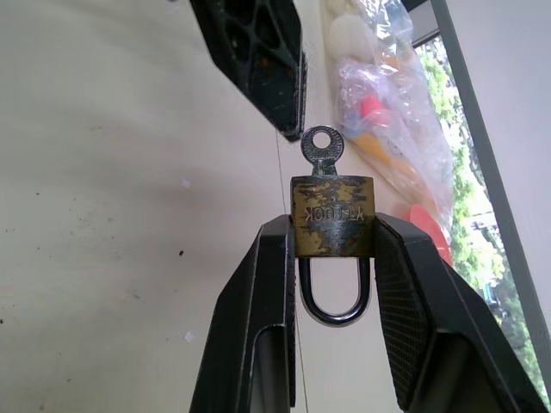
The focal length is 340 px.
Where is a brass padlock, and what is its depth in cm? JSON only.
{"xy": [333, 206], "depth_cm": 9.6}
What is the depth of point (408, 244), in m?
0.07
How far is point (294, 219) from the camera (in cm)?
9.9
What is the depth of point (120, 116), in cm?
21.1
